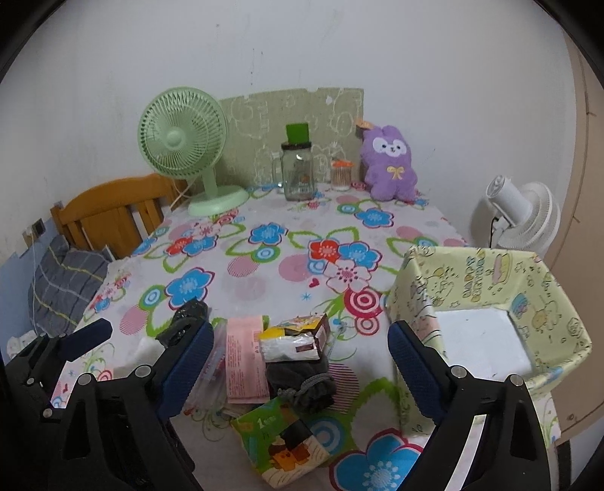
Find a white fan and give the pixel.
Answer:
(521, 223)

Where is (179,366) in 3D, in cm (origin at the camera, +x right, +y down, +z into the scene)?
(-4.6, 4.1, 7.4)

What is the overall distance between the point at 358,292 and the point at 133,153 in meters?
0.833

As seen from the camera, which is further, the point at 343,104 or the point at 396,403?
the point at 343,104

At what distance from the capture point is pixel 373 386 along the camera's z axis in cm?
19.3

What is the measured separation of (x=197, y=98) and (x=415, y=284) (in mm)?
487

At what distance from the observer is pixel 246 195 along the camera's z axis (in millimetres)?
599

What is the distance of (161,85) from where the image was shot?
0.469 meters

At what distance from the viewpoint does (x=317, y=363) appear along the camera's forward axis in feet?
0.620

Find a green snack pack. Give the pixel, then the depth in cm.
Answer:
[287, 442], 14.0 cm

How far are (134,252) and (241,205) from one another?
29.4 cm

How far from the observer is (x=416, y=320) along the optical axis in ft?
0.512

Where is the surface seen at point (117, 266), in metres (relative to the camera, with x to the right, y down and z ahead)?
(-0.584, 0.023, 0.576)

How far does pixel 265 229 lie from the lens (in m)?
0.453

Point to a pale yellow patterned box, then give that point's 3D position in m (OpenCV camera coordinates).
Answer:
(487, 298), at (0.229, 0.049, 0.213)

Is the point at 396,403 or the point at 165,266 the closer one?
the point at 396,403

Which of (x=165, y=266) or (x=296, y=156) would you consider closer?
(x=165, y=266)

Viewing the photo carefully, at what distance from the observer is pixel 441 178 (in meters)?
0.617

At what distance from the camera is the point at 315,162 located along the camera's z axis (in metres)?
0.633

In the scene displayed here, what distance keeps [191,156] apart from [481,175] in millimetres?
873

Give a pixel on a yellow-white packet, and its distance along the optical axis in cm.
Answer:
(298, 340), 17.3 cm
